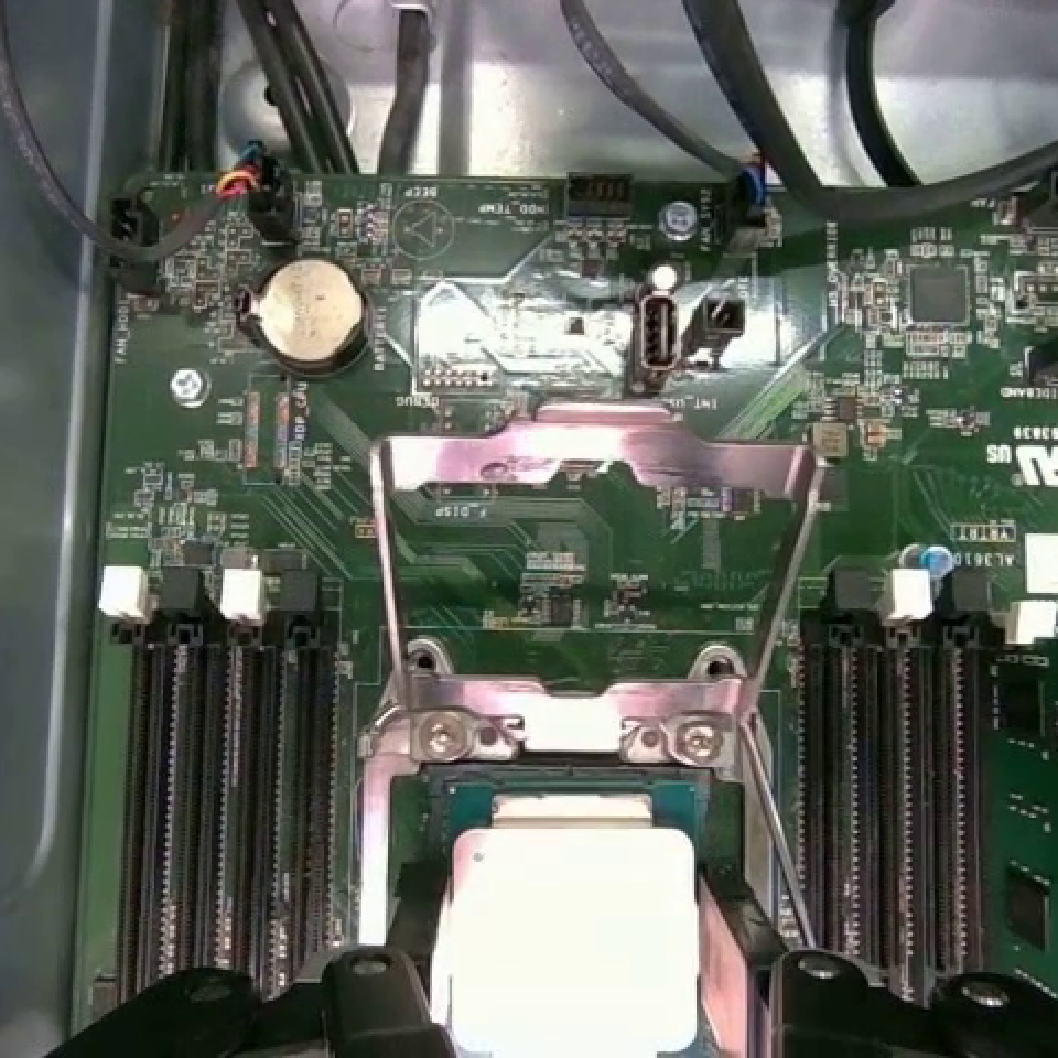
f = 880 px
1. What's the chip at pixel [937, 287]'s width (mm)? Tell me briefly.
From the image, the width of the chip at pixel [937, 287] is estimated at 12 mm.
